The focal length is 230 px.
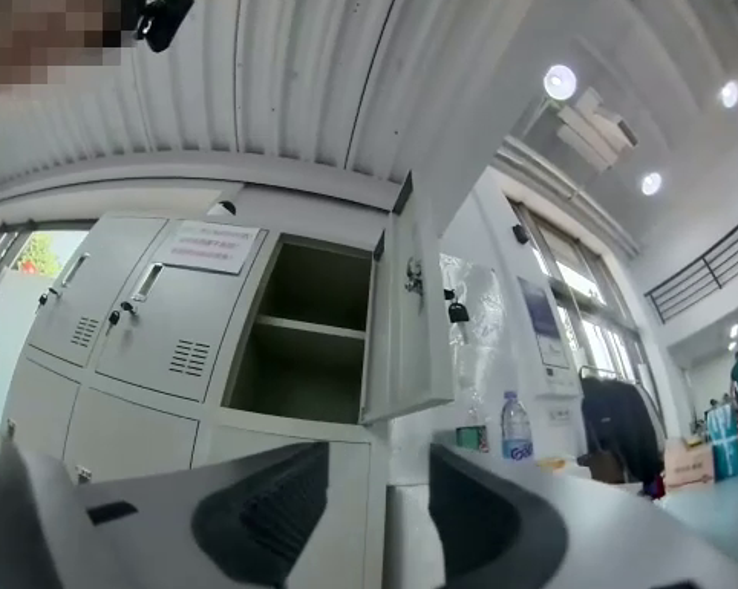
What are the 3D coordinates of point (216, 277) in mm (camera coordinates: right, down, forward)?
(-328, -45, 455)

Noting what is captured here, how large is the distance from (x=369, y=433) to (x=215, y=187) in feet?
5.376

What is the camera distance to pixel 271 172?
1.332 metres

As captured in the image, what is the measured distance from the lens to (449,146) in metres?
1.170

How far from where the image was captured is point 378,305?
471 millimetres

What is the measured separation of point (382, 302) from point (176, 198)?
163.9cm

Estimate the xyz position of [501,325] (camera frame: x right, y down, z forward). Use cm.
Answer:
(42.4, 8.8, 67.5)

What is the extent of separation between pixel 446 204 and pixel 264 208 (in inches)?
43.06

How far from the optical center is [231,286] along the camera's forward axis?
17.81 inches

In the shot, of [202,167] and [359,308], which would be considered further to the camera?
[202,167]

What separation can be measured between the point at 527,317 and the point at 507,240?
2.744 feet

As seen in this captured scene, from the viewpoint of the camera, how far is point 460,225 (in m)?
1.753

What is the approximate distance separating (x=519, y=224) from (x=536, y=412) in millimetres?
1976

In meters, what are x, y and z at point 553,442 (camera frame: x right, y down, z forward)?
(1.005, 0.762, 0.879)

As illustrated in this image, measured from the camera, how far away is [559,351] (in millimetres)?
1246

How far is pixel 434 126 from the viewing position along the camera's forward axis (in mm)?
1231

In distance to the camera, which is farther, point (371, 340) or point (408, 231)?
point (371, 340)

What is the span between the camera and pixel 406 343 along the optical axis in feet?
0.951

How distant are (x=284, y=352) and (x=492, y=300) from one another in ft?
2.227

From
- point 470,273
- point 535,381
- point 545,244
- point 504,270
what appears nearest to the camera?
point 470,273

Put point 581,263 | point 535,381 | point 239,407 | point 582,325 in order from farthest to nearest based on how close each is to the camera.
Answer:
1. point 581,263
2. point 582,325
3. point 535,381
4. point 239,407

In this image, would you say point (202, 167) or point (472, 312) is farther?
point (202, 167)

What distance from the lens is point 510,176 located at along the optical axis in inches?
129.14
